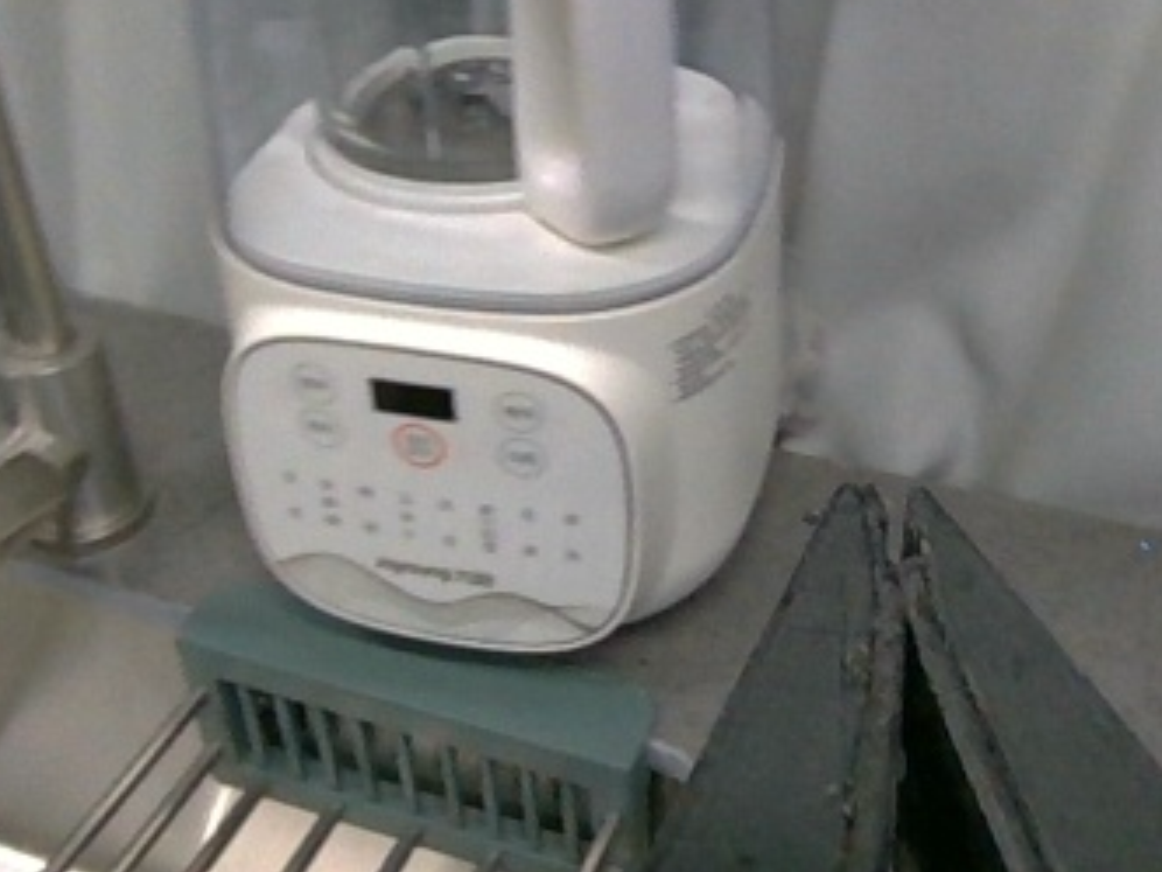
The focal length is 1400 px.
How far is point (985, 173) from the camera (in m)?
0.600
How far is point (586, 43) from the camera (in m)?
0.424
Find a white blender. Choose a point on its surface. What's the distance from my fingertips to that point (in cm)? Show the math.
Where the fingertips would meet: at (875, 532), depth ≈ 10.2 cm
White blender: at (561, 260), depth ≈ 46.5 cm
Forward = object depth - fingertip depth = 46.5 - 10.2 = 36.3 cm
Right of the fingertips ≈ -6.7 cm
Down from the fingertips ≈ -2.4 cm
Straight-line distance = sqrt(forward^2 + right^2 + down^2) = sqrt(36.3^2 + (-6.7)^2 + (-2.4)^2) = 37.0 cm
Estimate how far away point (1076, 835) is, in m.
0.067
